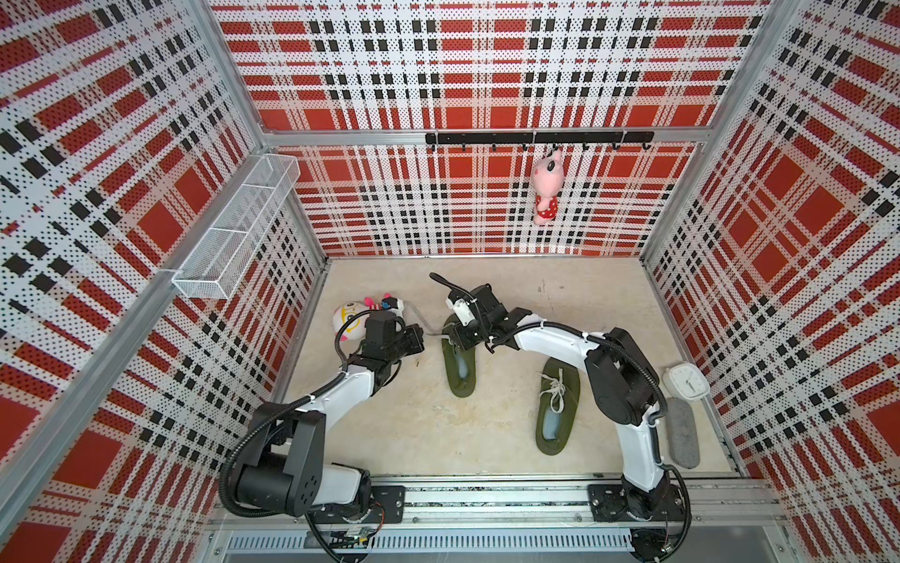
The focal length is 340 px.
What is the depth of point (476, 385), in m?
0.92
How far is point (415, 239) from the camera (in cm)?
124.4
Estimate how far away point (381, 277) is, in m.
1.19
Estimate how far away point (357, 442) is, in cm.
86.1
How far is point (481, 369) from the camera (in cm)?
96.5
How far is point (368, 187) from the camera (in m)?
1.06
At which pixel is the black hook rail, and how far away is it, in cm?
(616, 139), 90.8 cm
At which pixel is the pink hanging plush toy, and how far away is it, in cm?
(547, 169), 91.9 cm
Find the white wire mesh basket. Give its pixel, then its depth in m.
(211, 271), 0.693 m
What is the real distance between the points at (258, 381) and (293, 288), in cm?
31.0
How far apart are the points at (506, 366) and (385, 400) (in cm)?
34.4
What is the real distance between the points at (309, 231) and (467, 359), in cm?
69.3
